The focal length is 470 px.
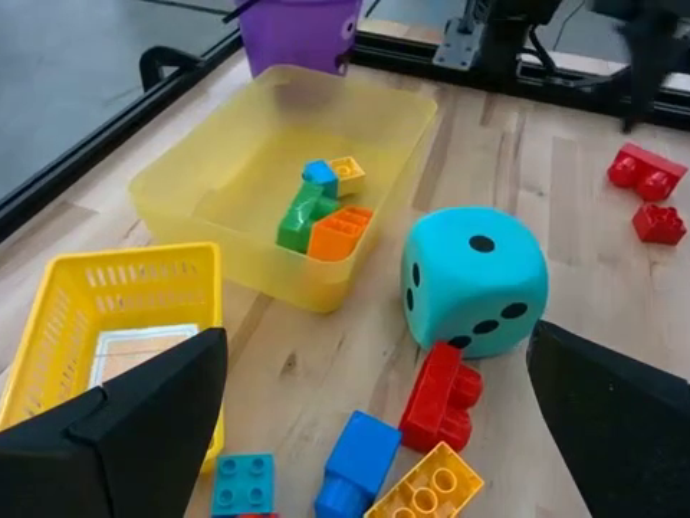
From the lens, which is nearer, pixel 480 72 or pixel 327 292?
pixel 327 292

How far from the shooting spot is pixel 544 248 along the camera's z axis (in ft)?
1.401

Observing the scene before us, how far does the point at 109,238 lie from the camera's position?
0.404 metres

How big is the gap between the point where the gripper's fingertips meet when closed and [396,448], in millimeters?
176

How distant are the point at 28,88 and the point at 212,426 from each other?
2991 millimetres

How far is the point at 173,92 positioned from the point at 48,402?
16.43 inches

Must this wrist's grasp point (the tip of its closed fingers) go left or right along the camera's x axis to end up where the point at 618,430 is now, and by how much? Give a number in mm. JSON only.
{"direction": "right", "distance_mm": 37}

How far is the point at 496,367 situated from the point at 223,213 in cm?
27.2

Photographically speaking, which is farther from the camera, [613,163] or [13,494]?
[613,163]

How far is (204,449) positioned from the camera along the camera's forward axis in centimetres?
9.3

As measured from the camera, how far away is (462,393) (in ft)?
0.968

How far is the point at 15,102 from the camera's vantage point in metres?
2.316

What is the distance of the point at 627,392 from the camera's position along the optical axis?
7.5 cm

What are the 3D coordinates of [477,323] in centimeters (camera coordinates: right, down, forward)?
(8.6, 4.2, 30.3)

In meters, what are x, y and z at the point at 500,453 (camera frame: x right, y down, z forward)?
(0.098, 0.123, 0.292)

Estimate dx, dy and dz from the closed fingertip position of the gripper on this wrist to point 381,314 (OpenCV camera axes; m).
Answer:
(0.020, 0.023, 0.254)

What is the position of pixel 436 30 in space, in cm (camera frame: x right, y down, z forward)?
(14.7, -36.6, 75.2)

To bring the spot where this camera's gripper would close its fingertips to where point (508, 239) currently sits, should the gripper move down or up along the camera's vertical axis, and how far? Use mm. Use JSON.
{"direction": "up", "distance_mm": 33}

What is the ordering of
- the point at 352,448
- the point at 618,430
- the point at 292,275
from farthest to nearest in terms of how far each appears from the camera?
the point at 292,275 > the point at 352,448 > the point at 618,430

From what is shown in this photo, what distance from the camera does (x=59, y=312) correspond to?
11.75 inches

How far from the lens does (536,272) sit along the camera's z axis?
29.3 centimetres

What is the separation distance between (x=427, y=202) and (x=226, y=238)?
220mm

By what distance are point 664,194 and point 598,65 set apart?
0.319 meters

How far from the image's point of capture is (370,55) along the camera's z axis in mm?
664

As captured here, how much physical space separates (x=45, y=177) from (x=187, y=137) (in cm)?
14.0

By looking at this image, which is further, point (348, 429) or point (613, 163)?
point (613, 163)

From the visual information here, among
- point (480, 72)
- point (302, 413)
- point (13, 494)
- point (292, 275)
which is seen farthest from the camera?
point (480, 72)
